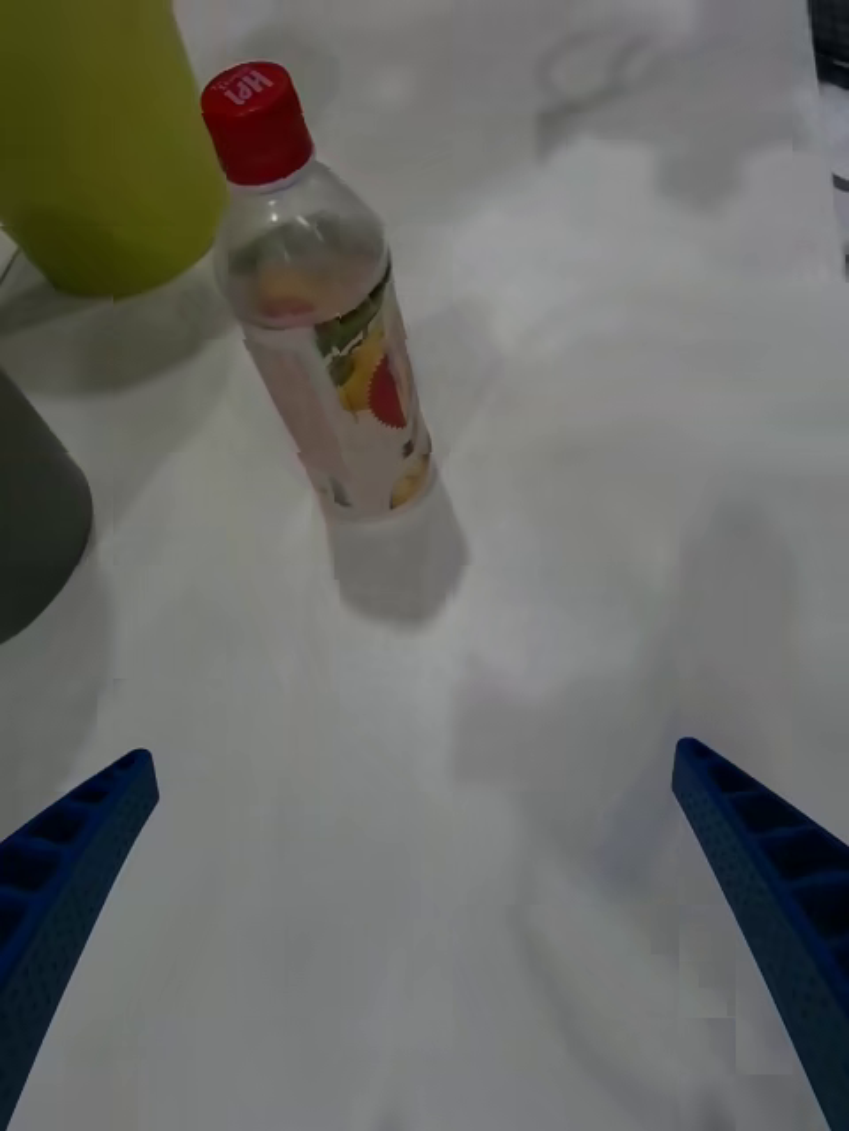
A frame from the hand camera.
> In this image, is the bottle narrower than 10 centimetres?
Yes.
> How long is the bottle from one end to the other, in centimeters?
About 20.2 centimetres.
> Of the bottle and the green bin, which lies nearer to the camera?
The bottle.
> Distance from the green bin seen at (98, 144) to the bottle seen at (329, 329), in centimeters?
About 27.6 centimetres.
